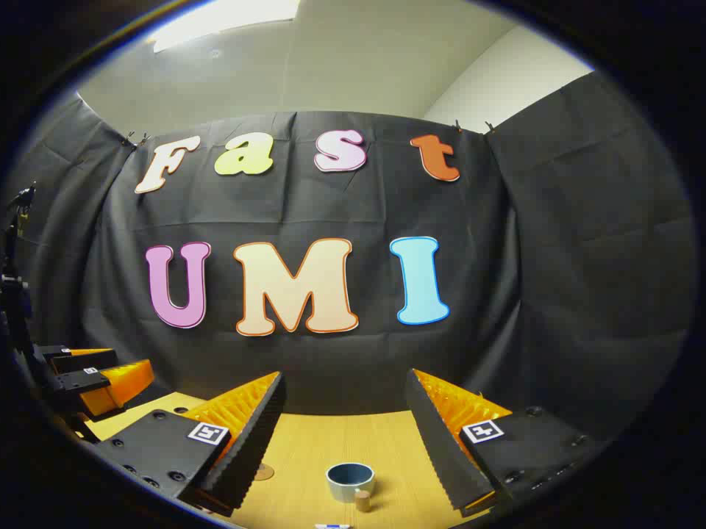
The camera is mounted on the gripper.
Is the spot at (x=539, y=231) farther from the camera than the wooden desktop near (x=318, y=441), or is it the other way around? Answer in a sentence.
Between the spot at (x=539, y=231) and the wooden desktop near (x=318, y=441), the one lying at greater depth is the spot at (x=539, y=231).

How far away from the viewer does the spot at (x=282, y=279) sit in inches? Answer in a sentence.
From the viewpoint of this photo, the spot at (x=282, y=279) is 27 in away.

How far does the camera sit from the spot at (x=550, y=308) in inches? Answer in a sentence.
In camera coordinates, the spot at (x=550, y=308) has a depth of 24 in.

Camera distance of the spot at (x=516, y=131) in inches? Tell me briefly.
The spot at (x=516, y=131) is at a depth of 29 in.

